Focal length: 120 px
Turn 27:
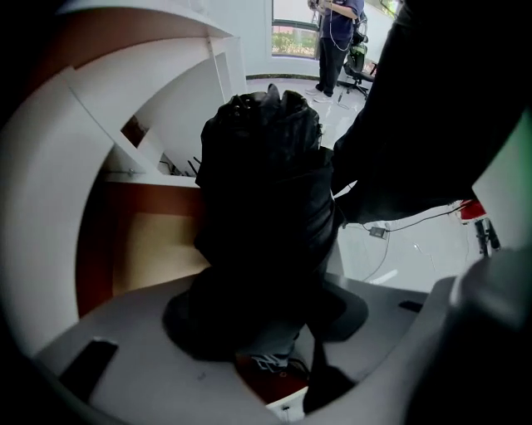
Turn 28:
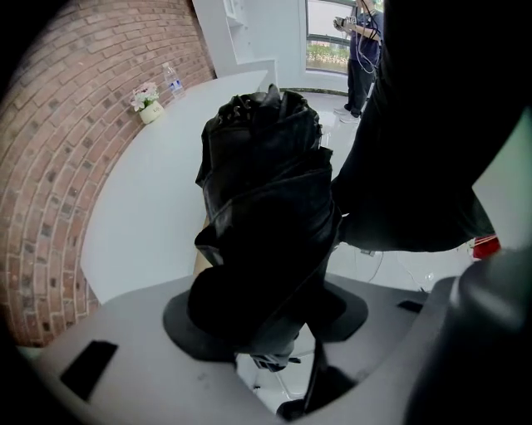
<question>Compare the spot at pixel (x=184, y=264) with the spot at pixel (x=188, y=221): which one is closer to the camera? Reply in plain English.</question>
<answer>That would be the spot at pixel (x=184, y=264).</answer>
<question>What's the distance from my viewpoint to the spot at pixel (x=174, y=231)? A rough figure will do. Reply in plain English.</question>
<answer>Somewhere near 18 centimeters.</answer>
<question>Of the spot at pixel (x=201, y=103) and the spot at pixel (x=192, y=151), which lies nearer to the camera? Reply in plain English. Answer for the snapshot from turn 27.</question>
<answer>The nearer one is the spot at pixel (x=201, y=103).</answer>
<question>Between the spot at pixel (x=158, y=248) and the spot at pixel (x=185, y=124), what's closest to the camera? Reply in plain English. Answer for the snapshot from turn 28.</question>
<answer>The closer one is the spot at pixel (x=158, y=248).</answer>
